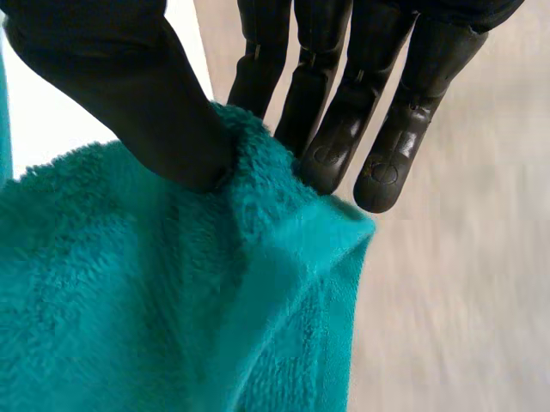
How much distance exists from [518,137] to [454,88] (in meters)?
0.138

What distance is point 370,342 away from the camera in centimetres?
59.8

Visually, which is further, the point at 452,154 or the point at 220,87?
the point at 220,87

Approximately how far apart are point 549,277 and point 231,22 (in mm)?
795

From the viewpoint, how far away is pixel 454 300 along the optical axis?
56.8 centimetres

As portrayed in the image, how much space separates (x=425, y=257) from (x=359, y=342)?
192 millimetres

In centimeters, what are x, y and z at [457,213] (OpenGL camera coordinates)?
(32.3, -1.8, -58.5)

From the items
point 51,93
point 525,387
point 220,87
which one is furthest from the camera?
point 220,87

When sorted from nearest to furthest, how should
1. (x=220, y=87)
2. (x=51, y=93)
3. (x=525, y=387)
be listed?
(x=51, y=93), (x=525, y=387), (x=220, y=87)

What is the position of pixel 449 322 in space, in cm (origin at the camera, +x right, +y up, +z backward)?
(29.8, -20.1, -56.6)

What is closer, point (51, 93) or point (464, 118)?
point (51, 93)

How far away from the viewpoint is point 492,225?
1.858ft

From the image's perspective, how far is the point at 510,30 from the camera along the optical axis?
0.599 meters

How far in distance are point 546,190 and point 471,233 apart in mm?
134

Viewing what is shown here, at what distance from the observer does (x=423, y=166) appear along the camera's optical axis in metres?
0.612

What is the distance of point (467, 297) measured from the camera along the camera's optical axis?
1.846 ft

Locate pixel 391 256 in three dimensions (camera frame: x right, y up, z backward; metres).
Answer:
(0.215, -0.095, -0.607)

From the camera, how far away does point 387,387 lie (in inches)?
22.85

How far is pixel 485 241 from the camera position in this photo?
0.567 m

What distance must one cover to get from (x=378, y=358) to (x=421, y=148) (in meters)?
0.385

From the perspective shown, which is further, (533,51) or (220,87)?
(220,87)

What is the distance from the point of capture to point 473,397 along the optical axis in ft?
1.778

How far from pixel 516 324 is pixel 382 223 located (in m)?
0.260
